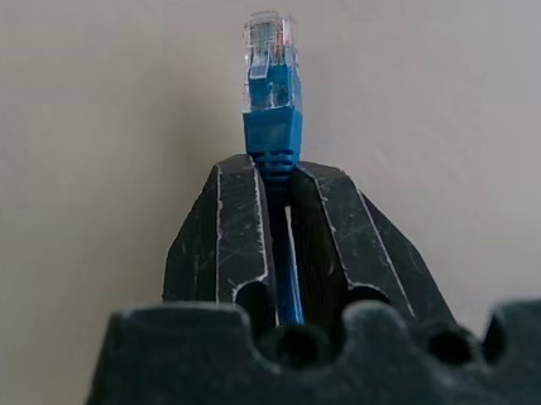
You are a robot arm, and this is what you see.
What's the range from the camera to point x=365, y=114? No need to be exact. That's 4 in.
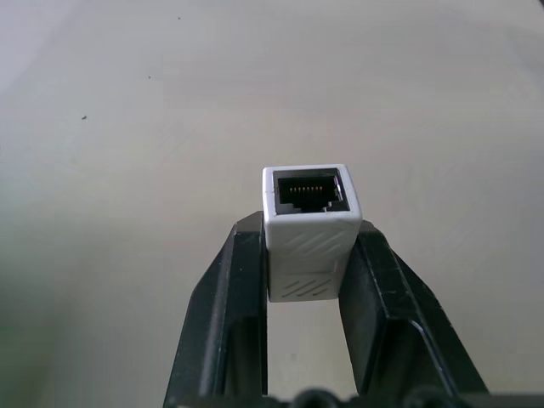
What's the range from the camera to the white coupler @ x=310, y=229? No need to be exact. That's 3 in.
